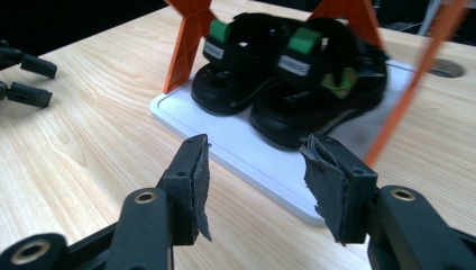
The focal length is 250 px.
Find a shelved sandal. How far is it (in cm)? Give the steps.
Location: (326, 87)
Edges: (283, 146), (356, 37)
Span in pixels = √((356 - 283)² + (146 - 37)²) = 131 px
Real span ≈ 11.5 cm
Depth = focal length · real span / span in pixels = 250 · 11.5 / 131 = 21.9 cm
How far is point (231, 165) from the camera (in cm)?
22.2
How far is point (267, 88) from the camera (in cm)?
24.6
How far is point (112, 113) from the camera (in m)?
0.303
